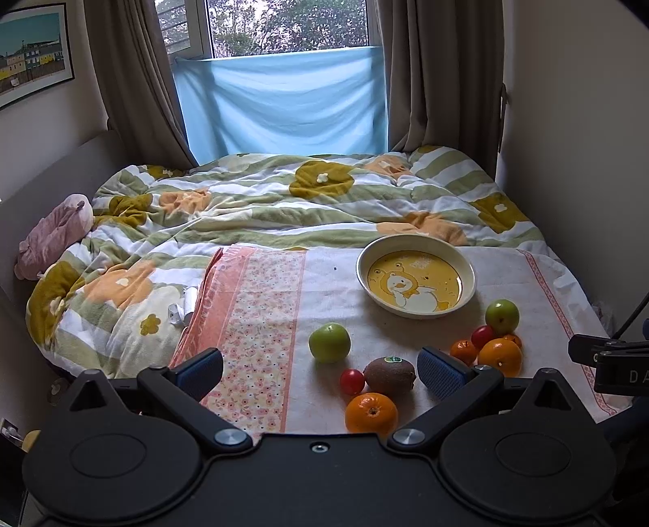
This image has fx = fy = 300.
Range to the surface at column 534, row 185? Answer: 106.7 centimeters
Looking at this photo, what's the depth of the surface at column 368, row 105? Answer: 143.5 centimeters
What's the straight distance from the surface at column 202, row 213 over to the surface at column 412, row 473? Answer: 117.2 centimeters
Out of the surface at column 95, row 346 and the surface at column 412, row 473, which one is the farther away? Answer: the surface at column 95, row 346
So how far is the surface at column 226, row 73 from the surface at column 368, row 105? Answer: 80.7 centimeters
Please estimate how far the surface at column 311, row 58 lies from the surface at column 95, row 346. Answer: 159.2 centimeters
